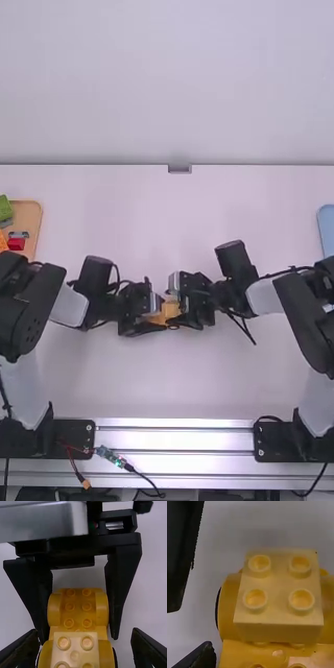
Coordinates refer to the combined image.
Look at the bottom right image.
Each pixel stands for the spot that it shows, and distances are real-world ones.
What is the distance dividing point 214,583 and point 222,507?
0.261ft

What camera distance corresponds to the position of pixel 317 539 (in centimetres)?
14.4

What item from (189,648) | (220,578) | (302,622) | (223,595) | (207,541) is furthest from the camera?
(207,541)

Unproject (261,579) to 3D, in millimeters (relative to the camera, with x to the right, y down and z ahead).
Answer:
(5, -2, 83)

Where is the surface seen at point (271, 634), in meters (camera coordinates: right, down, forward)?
(0.008, 0.020, 0.079)

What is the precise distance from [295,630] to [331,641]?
0.073 feet

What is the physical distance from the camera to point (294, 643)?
3.30 inches

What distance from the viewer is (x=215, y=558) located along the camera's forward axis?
147 millimetres

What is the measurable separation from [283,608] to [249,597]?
0.55 inches

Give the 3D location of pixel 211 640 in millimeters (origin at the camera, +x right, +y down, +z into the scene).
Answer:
(-22, 31, 115)

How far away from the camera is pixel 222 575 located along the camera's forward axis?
13.8 cm

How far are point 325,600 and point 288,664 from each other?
0.103 ft

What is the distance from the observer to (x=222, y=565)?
142 mm

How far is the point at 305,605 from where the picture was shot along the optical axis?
2.91 inches

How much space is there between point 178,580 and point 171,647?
5.3cm

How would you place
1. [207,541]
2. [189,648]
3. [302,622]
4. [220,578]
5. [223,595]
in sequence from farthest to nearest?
[207,541] → [220,578] → [189,648] → [223,595] → [302,622]

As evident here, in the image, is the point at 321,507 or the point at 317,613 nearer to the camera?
the point at 317,613

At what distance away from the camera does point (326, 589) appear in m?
0.086

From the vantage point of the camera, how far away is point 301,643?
8.3 centimetres

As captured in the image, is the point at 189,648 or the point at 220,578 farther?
the point at 220,578

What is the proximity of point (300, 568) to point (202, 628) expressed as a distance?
69 mm

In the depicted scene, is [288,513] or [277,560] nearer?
[277,560]

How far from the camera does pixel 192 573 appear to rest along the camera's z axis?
14.3cm
